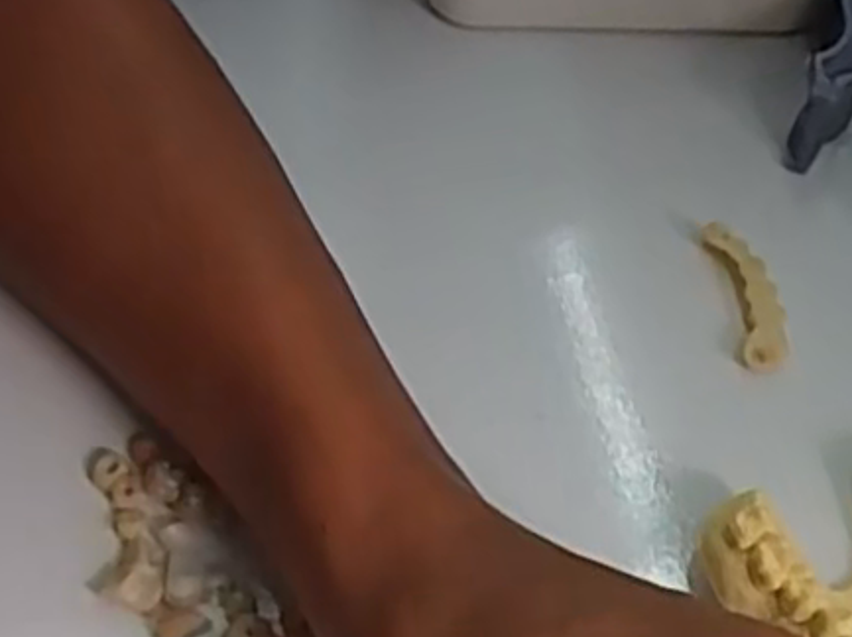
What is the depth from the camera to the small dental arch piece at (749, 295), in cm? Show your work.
Edges: (716, 222), (765, 372)
Actual size across the view ≈ 4.7 cm
Size in pixels = sqrt((765 - 716)^2 + (372 - 222)^2) = 158 px
Focal length ≈ 1220 px
Distance = focal length * actual size / size in pixels = 1220 * 4.7 / 158 = 36.3 cm
